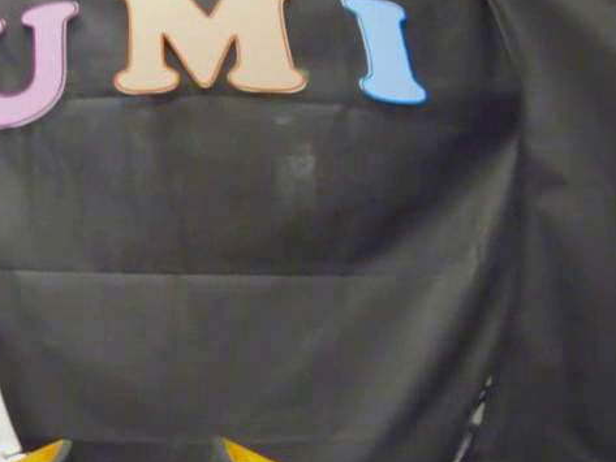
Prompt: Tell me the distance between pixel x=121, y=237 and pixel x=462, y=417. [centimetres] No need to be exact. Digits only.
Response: 87

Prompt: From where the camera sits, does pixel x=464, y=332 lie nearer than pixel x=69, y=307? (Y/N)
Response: N

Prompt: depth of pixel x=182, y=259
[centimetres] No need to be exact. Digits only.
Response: 70

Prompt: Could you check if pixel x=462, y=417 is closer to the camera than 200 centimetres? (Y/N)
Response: Y

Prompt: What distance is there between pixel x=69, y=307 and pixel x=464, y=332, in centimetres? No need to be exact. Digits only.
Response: 78

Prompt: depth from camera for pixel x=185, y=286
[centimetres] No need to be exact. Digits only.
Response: 70

